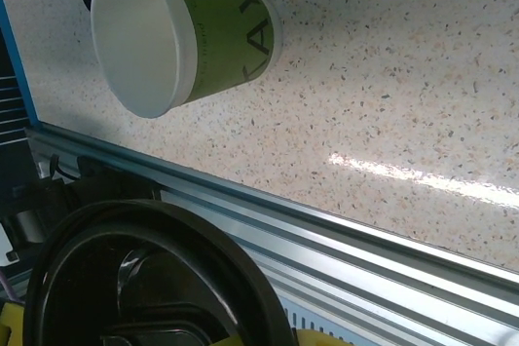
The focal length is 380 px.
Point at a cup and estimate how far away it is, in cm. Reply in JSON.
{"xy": [178, 38], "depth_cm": 20.2}
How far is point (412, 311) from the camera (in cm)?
30.1
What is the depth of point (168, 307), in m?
0.12
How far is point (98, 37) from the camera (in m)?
0.24
